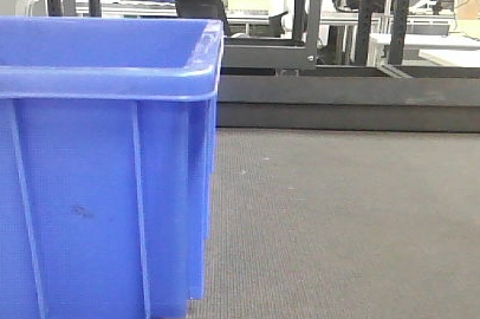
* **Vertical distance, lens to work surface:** 21.7 cm.
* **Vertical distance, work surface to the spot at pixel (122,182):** 10.9 cm.
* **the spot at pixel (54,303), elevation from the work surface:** 2.5 cm.
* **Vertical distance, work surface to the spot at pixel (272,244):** 0.0 cm.
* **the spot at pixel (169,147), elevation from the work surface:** 13.1 cm.
